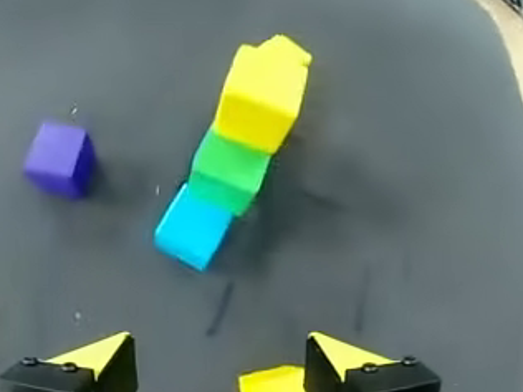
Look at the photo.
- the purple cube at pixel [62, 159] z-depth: 166 mm
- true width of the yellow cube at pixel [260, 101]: 30 mm
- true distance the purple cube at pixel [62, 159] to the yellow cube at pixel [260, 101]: 108 mm
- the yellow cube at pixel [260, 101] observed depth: 128 mm
